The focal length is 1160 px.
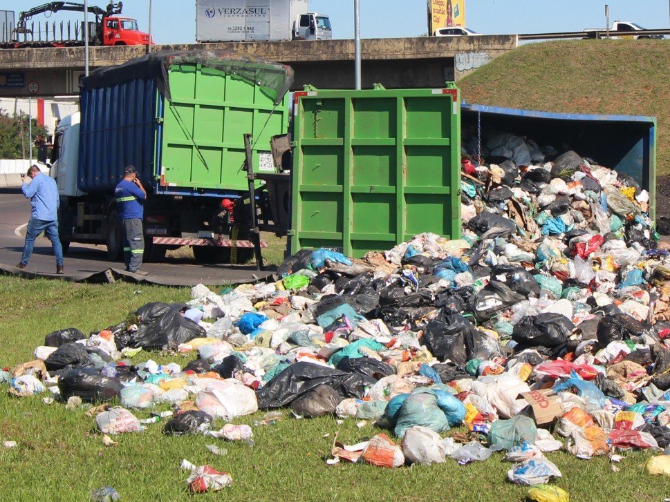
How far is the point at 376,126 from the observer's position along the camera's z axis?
1383cm

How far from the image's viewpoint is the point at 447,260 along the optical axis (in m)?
12.1

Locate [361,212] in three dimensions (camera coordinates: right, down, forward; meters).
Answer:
(0.32, -0.46, 13.86)

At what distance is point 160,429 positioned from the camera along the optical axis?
7.31 meters

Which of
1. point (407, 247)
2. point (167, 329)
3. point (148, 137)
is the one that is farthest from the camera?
point (148, 137)

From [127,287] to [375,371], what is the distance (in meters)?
6.29

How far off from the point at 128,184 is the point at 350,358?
7.97 m

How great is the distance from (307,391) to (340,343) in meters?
1.79

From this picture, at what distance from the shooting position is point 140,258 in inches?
613

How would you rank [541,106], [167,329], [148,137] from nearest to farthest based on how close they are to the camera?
[167,329], [148,137], [541,106]

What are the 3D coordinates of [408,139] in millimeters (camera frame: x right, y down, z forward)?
(875, -1324, 13655)

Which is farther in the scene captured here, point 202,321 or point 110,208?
point 110,208

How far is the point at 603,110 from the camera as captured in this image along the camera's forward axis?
128ft

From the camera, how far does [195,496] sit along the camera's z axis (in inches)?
225

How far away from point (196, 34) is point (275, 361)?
1890 inches

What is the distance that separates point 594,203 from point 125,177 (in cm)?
630

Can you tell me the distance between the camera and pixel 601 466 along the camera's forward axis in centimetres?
640

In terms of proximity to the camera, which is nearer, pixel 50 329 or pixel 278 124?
pixel 50 329

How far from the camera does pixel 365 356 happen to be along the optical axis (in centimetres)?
871

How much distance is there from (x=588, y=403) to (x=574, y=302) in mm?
3129

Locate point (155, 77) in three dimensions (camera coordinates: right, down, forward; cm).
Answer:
(-268, -259, 1741)

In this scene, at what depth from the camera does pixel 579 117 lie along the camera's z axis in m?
15.3

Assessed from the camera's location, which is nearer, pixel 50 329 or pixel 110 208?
pixel 50 329
